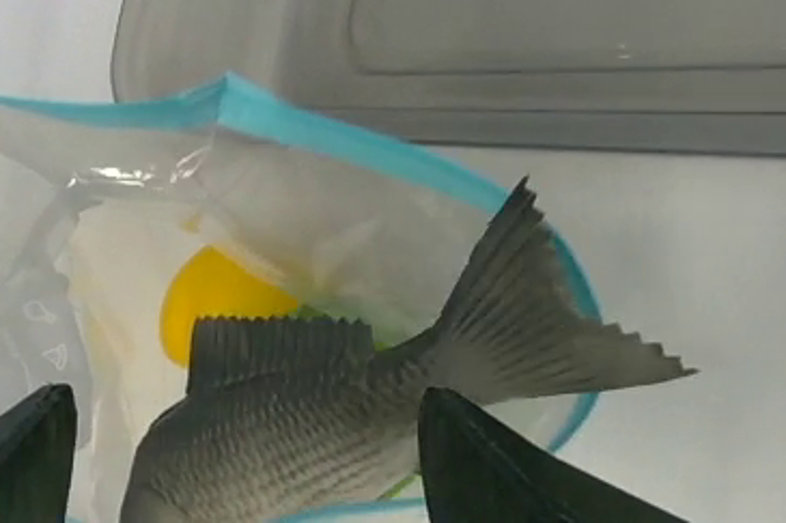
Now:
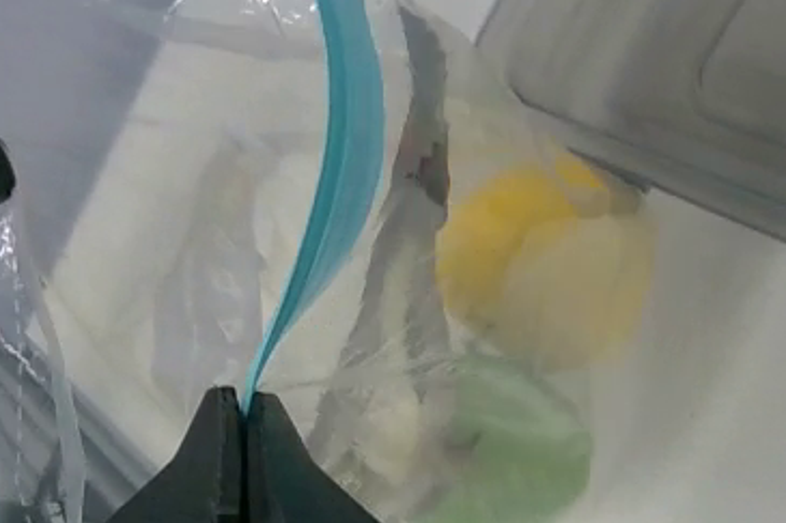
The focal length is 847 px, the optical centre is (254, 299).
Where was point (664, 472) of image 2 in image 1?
hidden
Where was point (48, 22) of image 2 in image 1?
out of view
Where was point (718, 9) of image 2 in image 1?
out of view
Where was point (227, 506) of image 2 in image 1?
on the gripper
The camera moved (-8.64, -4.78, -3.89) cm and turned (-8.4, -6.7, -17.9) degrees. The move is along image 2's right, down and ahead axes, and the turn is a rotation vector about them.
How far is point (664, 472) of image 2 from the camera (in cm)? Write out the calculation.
In image 1: hidden, so can't triangulate
Estimated depth ≈ 40.2 cm
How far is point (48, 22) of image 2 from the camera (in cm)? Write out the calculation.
In image 1: out of view, so can't triangulate
Estimated depth ≈ 71.2 cm
